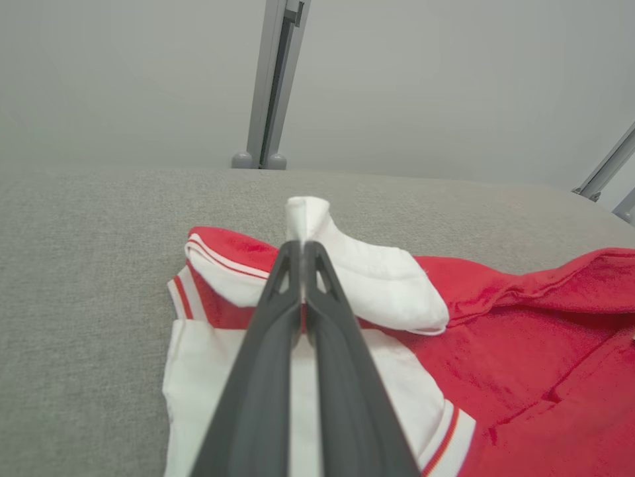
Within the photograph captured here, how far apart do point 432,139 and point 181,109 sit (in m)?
0.523

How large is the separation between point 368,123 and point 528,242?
40.0 centimetres

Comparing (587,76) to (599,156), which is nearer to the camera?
(587,76)

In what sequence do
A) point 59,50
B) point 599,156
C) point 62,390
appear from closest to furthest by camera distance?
point 62,390 < point 59,50 < point 599,156

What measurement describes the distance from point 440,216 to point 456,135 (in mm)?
466

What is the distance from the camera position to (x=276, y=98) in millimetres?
575

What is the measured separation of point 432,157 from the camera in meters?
0.759

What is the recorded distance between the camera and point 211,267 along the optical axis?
0.182m

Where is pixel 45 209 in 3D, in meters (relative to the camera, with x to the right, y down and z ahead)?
(-0.202, -0.022, 0.231)

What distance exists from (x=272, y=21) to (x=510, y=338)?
519mm

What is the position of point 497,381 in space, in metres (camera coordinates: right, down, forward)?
(0.113, 0.090, 0.206)

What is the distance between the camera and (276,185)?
0.330m

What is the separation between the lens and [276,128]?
0.608 meters

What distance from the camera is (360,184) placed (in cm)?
37.7

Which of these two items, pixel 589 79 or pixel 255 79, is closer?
pixel 255 79

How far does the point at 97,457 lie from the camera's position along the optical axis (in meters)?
0.133

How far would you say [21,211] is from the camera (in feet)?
0.733
